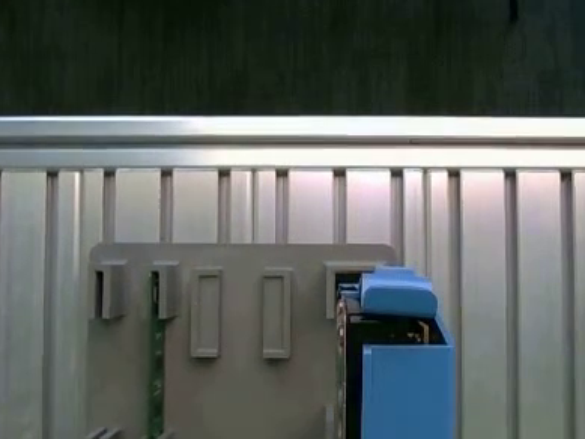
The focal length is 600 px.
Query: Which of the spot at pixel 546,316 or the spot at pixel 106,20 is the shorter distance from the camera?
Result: spot at pixel 546,316
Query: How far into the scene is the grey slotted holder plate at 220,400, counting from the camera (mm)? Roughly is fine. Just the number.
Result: 397
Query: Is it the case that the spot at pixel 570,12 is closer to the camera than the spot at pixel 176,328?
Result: nope
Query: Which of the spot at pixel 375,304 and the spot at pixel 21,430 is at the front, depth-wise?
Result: spot at pixel 375,304
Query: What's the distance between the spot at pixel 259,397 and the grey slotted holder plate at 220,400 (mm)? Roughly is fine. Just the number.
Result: 26
